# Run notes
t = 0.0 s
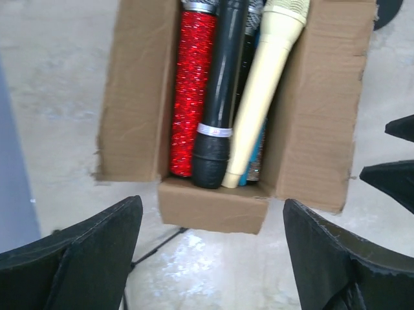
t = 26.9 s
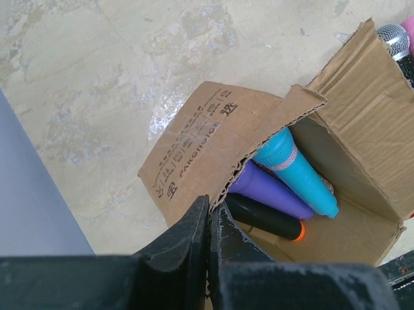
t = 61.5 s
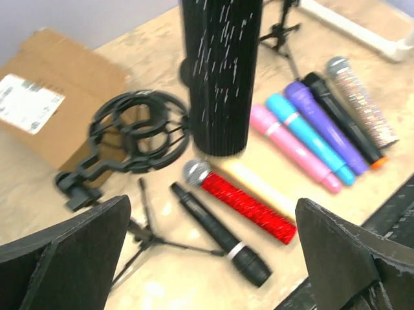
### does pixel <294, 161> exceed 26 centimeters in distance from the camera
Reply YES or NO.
YES

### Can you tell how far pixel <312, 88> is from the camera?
Its depth is about 57.7 centimeters.

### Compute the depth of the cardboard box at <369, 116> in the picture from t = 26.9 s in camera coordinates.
It's roughly 21.0 centimeters from the lens.

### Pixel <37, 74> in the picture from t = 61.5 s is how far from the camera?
I'd estimate 51.0 centimeters.

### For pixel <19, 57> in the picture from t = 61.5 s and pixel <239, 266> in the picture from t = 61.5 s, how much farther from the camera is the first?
By about 8.5 centimeters.

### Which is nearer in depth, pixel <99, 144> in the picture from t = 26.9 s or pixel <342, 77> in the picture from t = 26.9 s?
It looks like pixel <342, 77> in the picture from t = 26.9 s is nearer.

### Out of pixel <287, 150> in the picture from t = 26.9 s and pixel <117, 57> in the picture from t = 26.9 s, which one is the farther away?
It would be pixel <117, 57> in the picture from t = 26.9 s.

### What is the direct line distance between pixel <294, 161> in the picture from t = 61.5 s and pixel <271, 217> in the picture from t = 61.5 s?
Somewhere around 13.8 centimeters.

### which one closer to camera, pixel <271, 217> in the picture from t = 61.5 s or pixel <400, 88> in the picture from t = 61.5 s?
I'd say pixel <271, 217> in the picture from t = 61.5 s.

